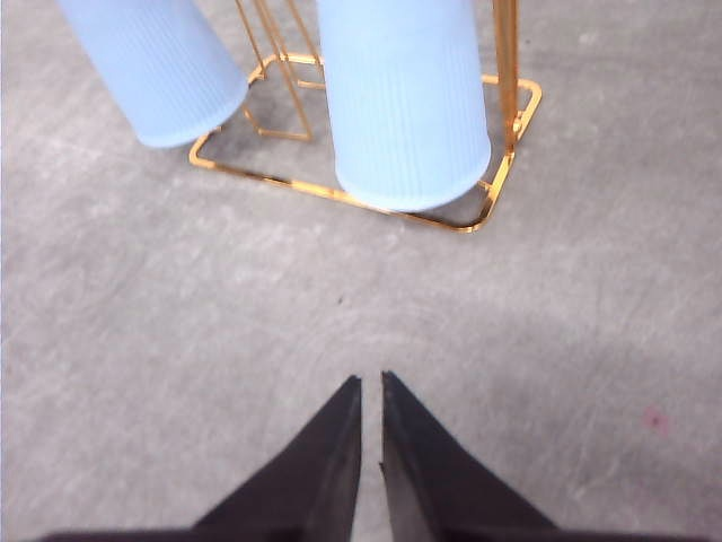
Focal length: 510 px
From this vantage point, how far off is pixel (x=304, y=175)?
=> About 34.5 centimetres.
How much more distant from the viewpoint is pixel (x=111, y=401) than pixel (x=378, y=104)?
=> About 6.3 centimetres.
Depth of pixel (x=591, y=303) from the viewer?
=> About 24.9 centimetres.
